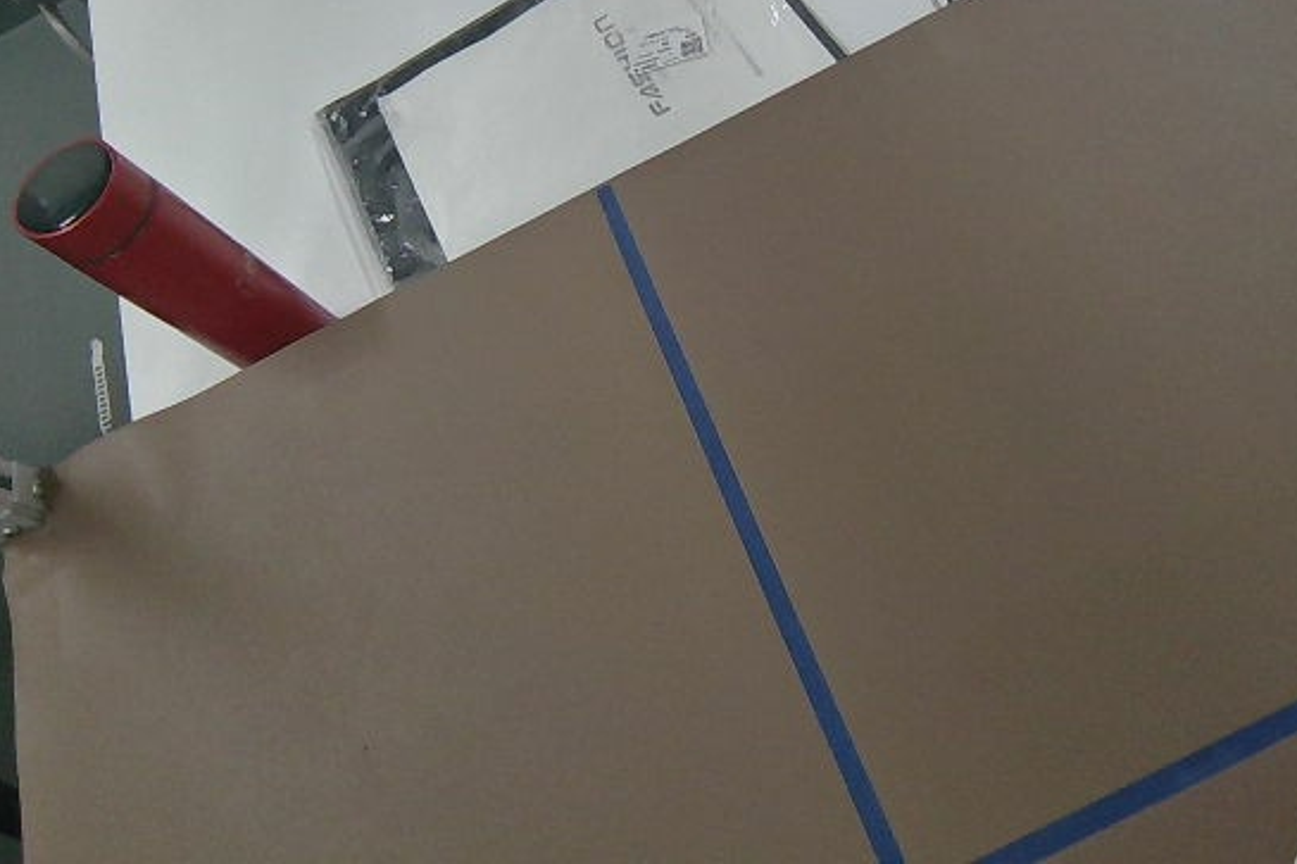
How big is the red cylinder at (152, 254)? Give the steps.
Physical size ≈ 16.1 cm
Endpoints: (37, 168), (277, 348)
Size in the image = √((277 - 37)² + (348 - 168)²) = 300 px
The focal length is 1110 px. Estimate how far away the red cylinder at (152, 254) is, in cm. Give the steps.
Distance = focal length × physical size / size in the image = 1110 × 16.1 / 300 = 59.6 cm
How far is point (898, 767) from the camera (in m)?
0.46
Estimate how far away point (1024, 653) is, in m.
0.47
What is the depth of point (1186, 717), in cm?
44.4
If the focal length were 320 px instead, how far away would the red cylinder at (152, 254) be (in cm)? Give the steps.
Distance = focal length × physical size / size in the image = 320 × 16.1 / 300 = 17.2 cm
